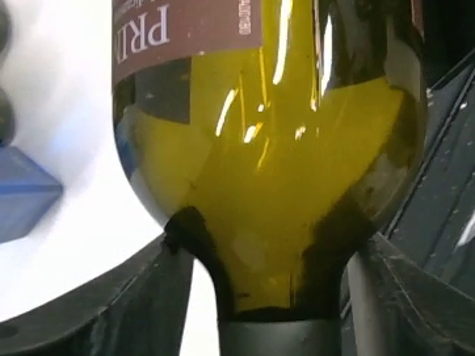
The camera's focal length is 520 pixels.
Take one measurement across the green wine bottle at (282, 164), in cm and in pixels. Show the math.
Real span ≈ 6.8 cm
Opposite edges: (123, 164), (417, 164)
Span in the image = 417 - 123 = 294 px
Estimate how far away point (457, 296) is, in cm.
9.2
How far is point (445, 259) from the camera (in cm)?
49.1
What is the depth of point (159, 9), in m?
0.105
